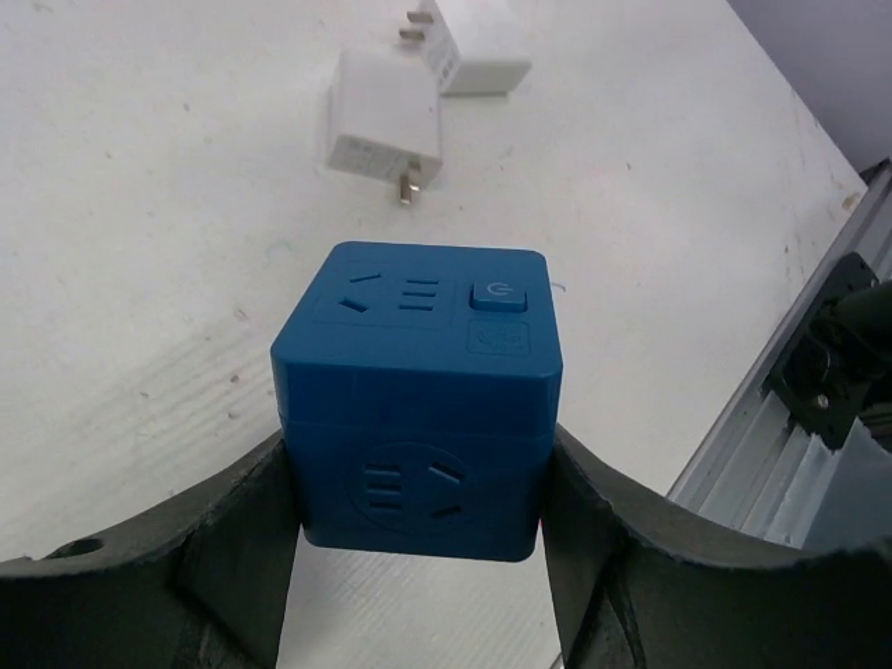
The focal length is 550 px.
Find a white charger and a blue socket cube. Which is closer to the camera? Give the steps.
White charger: pixel (471, 42), depth ≈ 31.0 cm
Blue socket cube: pixel (416, 354), depth ≈ 10.7 cm
Compare the depths: 10.7 < 31.0
Closer to the camera: blue socket cube
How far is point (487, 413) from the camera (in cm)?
10.8
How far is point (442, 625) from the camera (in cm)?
22.8
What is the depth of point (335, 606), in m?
0.213
